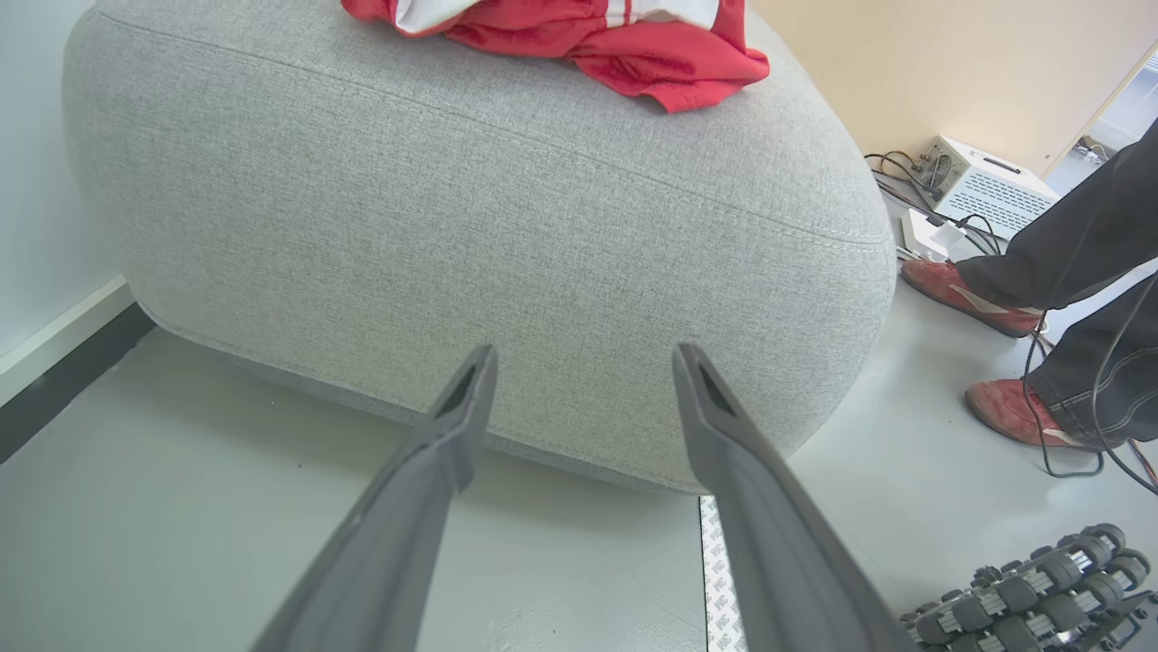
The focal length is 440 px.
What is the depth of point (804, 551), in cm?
6.4
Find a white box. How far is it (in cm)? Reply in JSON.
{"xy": [986, 180], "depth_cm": 108.5}
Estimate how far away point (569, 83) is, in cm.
24.1
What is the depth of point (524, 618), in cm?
34.5
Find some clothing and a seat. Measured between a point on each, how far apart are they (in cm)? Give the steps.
Clothing: pixel (616, 36), depth ≈ 22.7 cm
Seat: pixel (452, 200), depth ≈ 22.9 cm
Difference in the image plane ≈ 12.1 cm
Depth difference = 22.9 - 22.7 = 0.2 cm
Total distance = √(difference in the image plane² + depth difference²) = √(12.1² + 0.2²) = 12.1 cm
